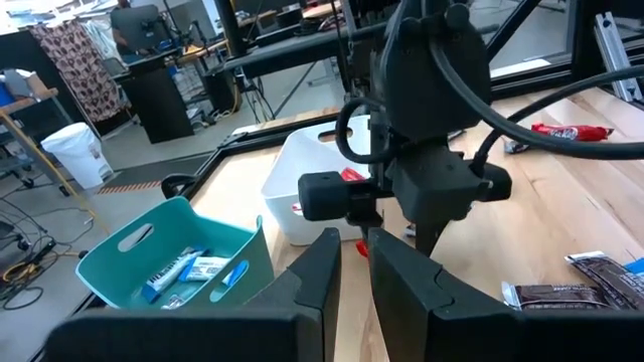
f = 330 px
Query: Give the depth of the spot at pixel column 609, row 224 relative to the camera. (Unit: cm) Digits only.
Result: 30.5
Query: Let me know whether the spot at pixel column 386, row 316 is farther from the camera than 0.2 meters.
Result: Nope.
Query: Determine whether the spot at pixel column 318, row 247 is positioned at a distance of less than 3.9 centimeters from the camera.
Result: Nope.
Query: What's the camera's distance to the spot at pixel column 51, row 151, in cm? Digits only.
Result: 327.5
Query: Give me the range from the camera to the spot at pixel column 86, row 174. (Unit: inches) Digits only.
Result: 137.1
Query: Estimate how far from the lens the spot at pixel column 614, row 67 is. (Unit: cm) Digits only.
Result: 49.4
